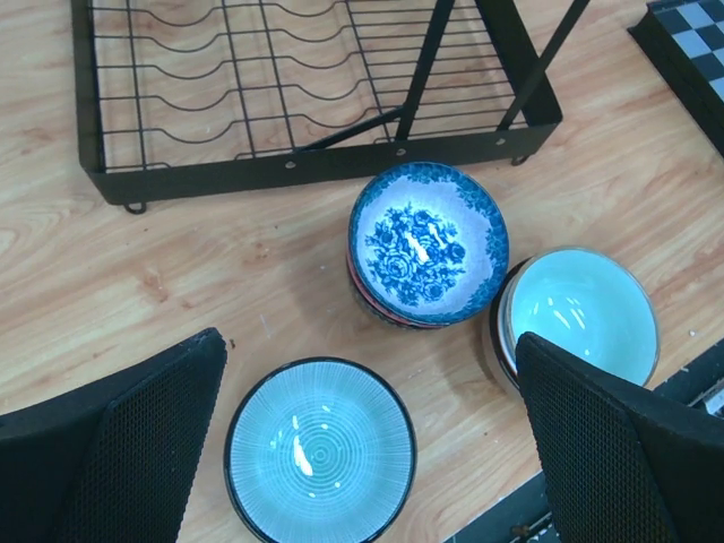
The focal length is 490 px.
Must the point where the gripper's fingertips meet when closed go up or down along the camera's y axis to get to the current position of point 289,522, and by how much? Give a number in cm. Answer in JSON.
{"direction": "down", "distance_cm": 12.8}

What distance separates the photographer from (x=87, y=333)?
1.253ft

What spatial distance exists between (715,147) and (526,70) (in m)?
0.253

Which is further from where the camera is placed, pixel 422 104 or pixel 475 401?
pixel 422 104

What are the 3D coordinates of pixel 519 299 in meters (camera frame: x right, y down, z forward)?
(0.116, 0.020, 0.356)

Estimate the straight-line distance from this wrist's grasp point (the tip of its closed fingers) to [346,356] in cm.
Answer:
25.9

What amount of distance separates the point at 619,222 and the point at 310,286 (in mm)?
321

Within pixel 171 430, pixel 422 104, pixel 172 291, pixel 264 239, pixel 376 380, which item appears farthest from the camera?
pixel 422 104

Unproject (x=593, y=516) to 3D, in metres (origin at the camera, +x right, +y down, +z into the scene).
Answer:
(0.046, 0.049, 0.096)

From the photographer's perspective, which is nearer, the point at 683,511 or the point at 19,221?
the point at 683,511

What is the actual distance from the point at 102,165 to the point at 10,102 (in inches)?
5.11

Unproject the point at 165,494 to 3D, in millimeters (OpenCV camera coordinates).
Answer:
(-43, 50, 108)

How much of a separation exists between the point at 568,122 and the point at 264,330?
0.394 m

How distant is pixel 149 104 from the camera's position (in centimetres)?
46.5

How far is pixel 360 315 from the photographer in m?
0.419

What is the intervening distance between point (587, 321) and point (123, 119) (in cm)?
44.5

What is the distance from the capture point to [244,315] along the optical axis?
404mm

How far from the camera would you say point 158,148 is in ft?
1.473

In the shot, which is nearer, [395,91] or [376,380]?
[376,380]

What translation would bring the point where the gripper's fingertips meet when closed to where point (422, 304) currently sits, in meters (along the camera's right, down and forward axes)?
(0.044, 0.005, 0.219)

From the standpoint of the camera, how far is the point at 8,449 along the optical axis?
0.062 m

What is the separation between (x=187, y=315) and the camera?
398 mm

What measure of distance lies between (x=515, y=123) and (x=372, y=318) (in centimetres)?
26.1

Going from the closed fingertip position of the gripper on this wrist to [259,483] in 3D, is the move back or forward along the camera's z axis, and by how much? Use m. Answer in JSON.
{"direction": "forward", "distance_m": 0.141}

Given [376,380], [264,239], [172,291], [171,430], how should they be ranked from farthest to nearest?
[264,239] → [172,291] → [376,380] → [171,430]

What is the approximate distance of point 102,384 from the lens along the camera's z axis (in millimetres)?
99

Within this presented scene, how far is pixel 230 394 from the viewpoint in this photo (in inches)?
14.97
